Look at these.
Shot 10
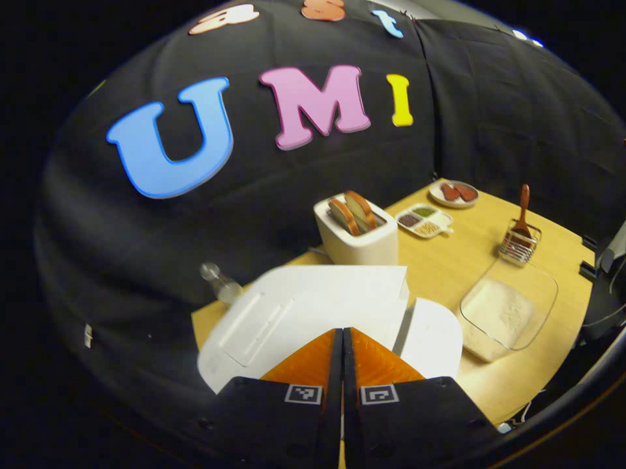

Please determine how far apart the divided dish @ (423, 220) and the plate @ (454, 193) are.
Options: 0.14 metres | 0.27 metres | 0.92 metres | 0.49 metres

0.27 metres

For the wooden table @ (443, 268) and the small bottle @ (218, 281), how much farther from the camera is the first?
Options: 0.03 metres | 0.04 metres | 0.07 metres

0.07 metres

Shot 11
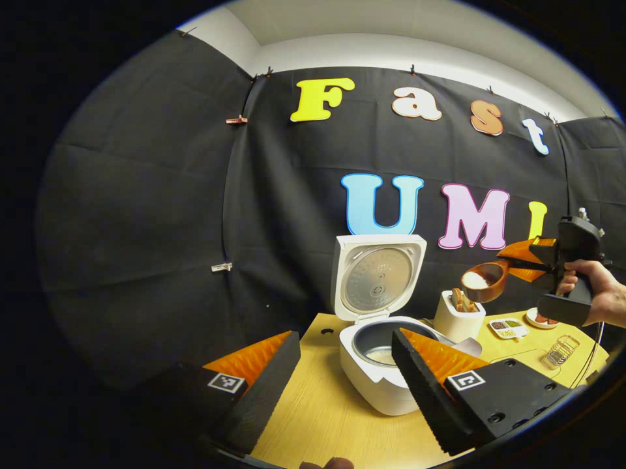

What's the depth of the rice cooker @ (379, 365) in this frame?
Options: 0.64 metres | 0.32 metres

0.32 metres

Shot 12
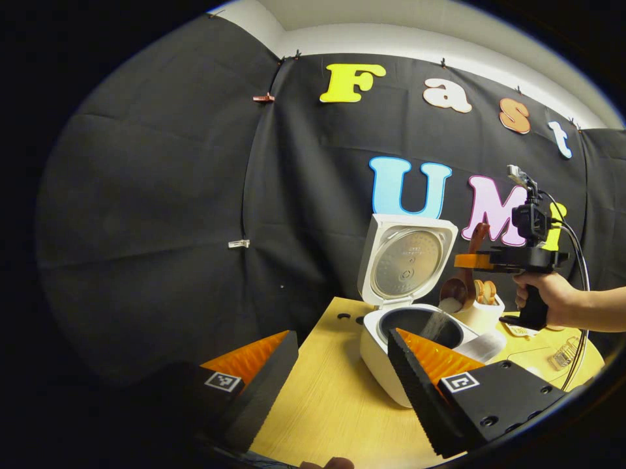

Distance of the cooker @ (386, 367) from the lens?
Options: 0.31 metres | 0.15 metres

0.31 metres

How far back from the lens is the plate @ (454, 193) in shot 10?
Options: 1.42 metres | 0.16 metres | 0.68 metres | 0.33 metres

0.68 metres

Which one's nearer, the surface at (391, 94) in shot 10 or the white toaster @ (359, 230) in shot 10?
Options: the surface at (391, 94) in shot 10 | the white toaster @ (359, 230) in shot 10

the white toaster @ (359, 230) in shot 10

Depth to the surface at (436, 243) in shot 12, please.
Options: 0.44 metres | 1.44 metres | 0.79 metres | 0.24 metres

0.44 metres

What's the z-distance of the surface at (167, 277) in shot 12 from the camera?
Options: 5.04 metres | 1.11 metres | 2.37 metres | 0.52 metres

0.52 metres

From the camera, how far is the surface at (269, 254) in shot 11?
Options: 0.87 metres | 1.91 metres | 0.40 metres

0.87 metres

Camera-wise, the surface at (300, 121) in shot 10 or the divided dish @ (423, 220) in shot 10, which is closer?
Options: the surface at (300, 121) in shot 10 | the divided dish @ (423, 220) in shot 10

the surface at (300, 121) in shot 10

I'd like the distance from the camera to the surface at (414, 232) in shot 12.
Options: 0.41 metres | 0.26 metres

0.41 metres

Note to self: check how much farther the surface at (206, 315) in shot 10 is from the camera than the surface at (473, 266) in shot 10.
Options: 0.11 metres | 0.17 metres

0.11 metres

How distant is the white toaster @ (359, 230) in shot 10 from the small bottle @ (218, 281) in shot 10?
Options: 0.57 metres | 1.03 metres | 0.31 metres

0.31 metres

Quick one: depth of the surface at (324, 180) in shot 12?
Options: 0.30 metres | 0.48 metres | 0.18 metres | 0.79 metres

0.79 metres

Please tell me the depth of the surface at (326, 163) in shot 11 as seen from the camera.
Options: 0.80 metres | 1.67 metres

0.80 metres

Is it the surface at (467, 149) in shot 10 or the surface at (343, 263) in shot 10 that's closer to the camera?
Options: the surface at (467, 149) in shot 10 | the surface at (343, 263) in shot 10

the surface at (343, 263) in shot 10

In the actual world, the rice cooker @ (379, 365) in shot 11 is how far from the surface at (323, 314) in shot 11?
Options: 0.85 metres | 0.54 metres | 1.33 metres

0.54 metres

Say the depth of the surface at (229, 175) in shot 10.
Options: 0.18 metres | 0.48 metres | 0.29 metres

0.48 metres

